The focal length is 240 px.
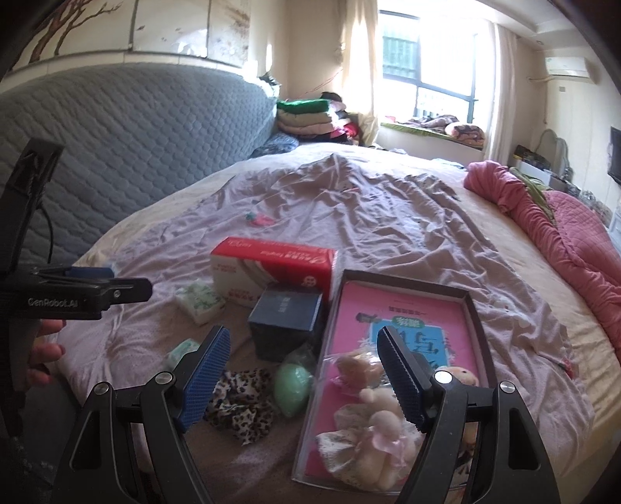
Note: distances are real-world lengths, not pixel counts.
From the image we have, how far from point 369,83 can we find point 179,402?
2828 millimetres

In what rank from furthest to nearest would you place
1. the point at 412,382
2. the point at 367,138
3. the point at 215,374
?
1. the point at 367,138
2. the point at 215,374
3. the point at 412,382

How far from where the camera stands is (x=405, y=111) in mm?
2730

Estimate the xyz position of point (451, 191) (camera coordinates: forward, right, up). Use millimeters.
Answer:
(825, 600, 305)

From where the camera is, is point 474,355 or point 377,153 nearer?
point 474,355

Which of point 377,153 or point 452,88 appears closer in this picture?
point 377,153

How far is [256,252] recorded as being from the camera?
326 mm

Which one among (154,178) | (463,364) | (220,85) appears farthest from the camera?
(220,85)

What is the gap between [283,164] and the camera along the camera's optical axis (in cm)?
105.0

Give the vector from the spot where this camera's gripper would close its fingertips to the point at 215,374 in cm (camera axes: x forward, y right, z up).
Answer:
(-3.7, -4.1, -1.2)

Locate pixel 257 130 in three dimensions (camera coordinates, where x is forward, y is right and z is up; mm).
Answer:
(1356, -316, 879)

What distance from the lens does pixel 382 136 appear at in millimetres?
2499

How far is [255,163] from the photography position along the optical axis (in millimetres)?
1074

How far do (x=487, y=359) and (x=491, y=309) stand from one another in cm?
14.4

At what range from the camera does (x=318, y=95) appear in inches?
89.57

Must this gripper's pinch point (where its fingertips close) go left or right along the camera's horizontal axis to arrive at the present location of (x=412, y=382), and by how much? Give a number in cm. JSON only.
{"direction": "right", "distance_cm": 3.7}

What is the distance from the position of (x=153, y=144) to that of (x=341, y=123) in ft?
5.837

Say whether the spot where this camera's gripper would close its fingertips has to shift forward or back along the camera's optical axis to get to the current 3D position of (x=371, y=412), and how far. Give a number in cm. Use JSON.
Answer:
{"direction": "forward", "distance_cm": 5.1}

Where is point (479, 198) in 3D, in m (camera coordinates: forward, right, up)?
(0.886, 0.819, 0.319)

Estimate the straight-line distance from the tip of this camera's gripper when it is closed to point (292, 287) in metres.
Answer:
0.175

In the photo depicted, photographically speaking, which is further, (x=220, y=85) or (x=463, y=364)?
(x=220, y=85)

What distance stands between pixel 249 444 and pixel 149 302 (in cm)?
26.6

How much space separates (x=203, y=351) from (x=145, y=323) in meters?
0.291

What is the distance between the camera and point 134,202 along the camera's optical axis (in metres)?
0.603

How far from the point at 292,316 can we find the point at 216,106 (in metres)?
1.165

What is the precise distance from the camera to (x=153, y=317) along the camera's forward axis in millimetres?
306

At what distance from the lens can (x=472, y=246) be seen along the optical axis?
479mm
